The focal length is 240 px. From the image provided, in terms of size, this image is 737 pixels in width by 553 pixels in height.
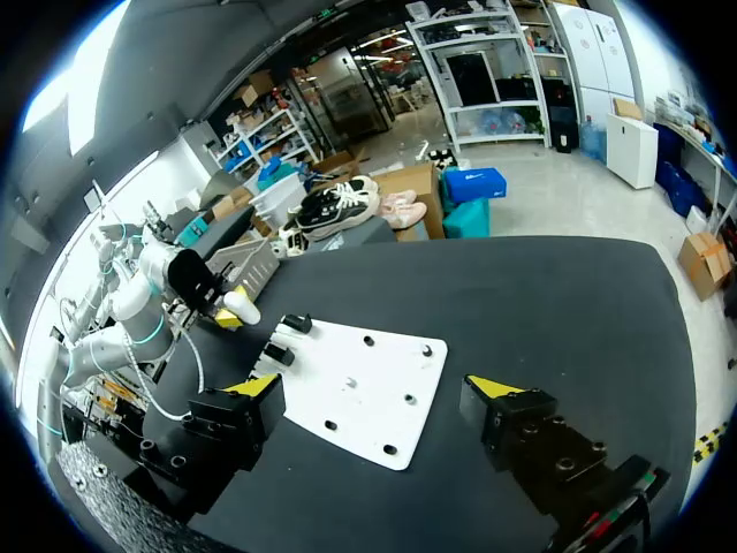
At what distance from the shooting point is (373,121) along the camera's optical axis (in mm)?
4015

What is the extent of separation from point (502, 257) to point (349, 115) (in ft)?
15.858

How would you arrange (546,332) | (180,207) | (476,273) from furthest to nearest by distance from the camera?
(180,207) > (476,273) > (546,332)

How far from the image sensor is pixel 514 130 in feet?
6.712

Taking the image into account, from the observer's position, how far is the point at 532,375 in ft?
0.688

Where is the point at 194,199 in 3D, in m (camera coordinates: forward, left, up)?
(3.470, 3.416, 1.702)

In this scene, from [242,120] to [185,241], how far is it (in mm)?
2631

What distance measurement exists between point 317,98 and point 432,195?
10.244 ft

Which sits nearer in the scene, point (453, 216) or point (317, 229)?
point (317, 229)

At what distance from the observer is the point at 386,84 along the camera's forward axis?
4.171 m

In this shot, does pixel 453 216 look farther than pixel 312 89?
No

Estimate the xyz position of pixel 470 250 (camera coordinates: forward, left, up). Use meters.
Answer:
(0.366, -0.156, 0.062)

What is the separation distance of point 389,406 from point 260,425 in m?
0.203

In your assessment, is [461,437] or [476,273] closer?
[461,437]

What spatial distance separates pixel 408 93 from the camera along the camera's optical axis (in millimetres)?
4425

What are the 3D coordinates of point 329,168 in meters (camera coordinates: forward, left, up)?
(2.711, 0.539, 1.490)

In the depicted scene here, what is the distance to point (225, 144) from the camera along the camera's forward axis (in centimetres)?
372.8

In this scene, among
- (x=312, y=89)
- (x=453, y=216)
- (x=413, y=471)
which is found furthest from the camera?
(x=312, y=89)

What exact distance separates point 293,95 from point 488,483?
3.745 meters

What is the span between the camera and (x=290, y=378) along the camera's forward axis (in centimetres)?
32.9

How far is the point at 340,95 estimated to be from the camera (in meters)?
3.436

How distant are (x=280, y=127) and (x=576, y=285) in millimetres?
4080

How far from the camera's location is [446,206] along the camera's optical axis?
4.165ft
